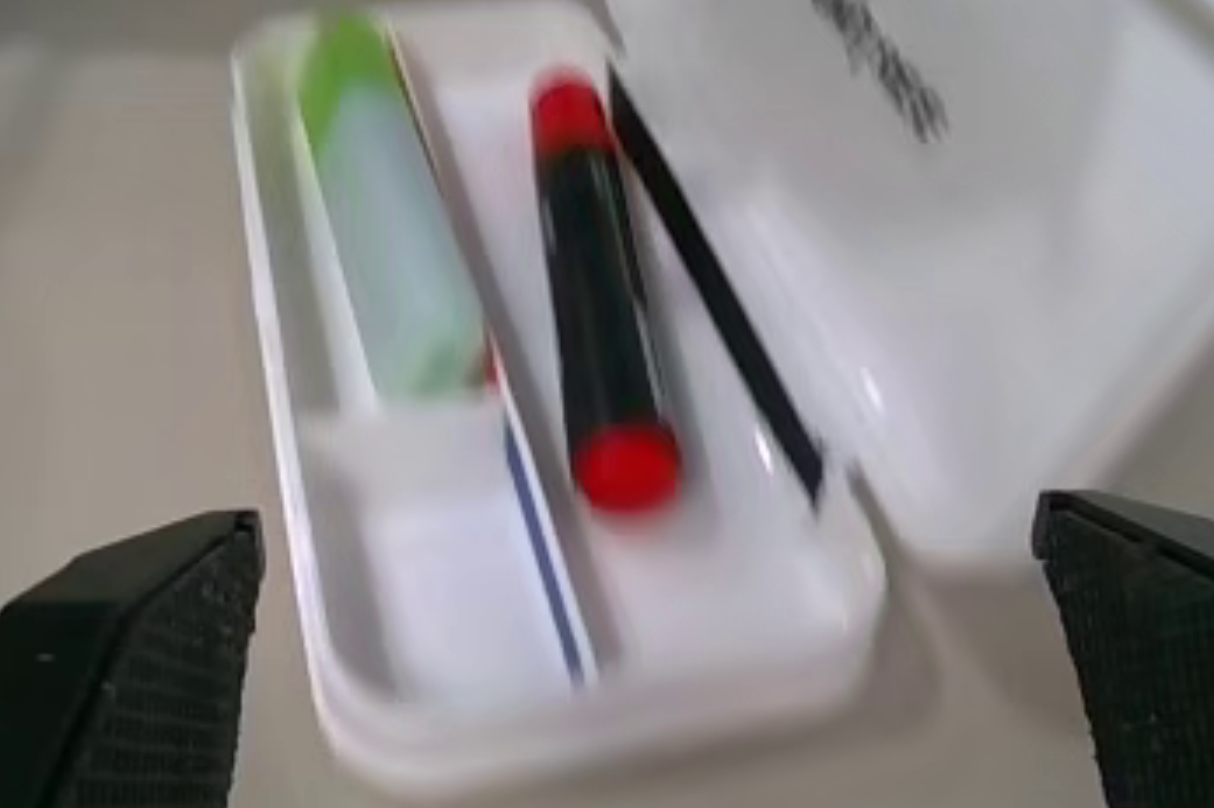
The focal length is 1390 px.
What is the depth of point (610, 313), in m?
0.238
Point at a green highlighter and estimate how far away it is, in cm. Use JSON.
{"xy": [411, 292], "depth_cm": 24.5}
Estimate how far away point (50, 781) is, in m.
0.064
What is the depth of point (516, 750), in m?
0.194
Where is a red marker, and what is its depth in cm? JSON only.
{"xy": [620, 438], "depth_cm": 21.6}
